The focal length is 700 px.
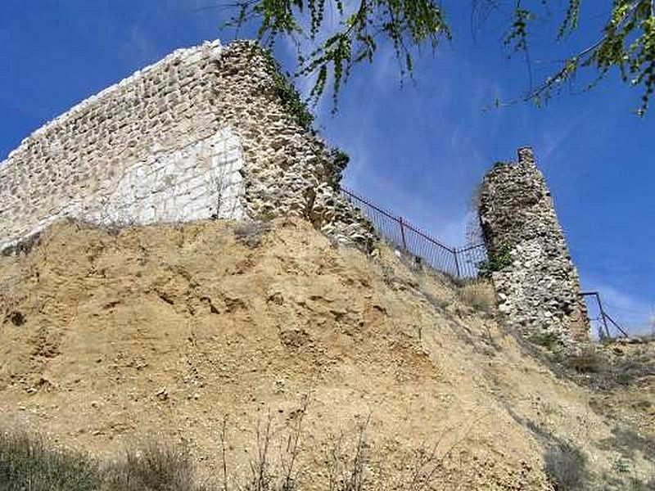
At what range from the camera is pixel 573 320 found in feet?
56.3

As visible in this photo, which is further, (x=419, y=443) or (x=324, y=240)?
(x=324, y=240)

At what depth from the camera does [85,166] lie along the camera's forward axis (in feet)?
38.5

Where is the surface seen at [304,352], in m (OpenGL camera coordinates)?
(-0.23, -1.09, -7.14)

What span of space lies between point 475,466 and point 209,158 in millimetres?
5559

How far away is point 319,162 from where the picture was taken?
1005 cm

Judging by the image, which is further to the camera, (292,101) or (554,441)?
(292,101)

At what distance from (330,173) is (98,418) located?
4985 millimetres

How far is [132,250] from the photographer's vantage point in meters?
8.43

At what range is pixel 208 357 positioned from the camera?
710 centimetres

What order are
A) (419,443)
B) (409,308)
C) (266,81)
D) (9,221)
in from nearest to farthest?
(419,443)
(409,308)
(266,81)
(9,221)

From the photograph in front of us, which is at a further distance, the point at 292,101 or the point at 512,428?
the point at 292,101

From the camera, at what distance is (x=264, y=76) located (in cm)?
1083

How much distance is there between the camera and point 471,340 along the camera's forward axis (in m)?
11.0

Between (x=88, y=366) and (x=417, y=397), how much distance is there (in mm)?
3412

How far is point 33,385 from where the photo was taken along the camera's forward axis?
7176mm

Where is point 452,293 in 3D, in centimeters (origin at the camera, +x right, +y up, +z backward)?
(271, -104, -1516)

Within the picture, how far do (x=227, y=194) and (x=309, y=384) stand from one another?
335 centimetres

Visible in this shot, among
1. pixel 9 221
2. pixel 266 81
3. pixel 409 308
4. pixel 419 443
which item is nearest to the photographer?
pixel 419 443

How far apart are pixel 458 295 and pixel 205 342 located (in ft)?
30.8

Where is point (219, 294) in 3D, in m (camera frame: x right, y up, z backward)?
(-1.18, -0.53, -7.63)

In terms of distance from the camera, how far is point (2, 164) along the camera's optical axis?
45.7 feet

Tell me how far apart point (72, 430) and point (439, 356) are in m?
3.89
